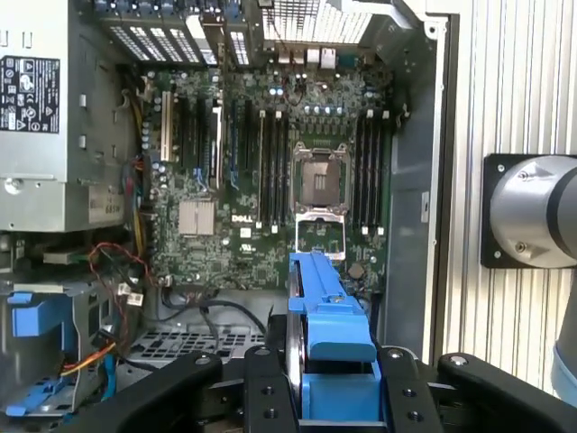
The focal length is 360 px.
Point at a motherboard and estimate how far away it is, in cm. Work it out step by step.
Position in the image: (269, 157)
Endpoints: (152, 171), (389, 180)
Apparent size = sqrt((389 - 152)**2 + (180 - 171)**2) = 237 px
Real size ~ 30.7 cm
Depth = focal length * real size / apparent size = 360 * 30.7 / 237 = 46.6 cm
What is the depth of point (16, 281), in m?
0.33
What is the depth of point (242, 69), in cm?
45.9
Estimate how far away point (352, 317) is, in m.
0.11
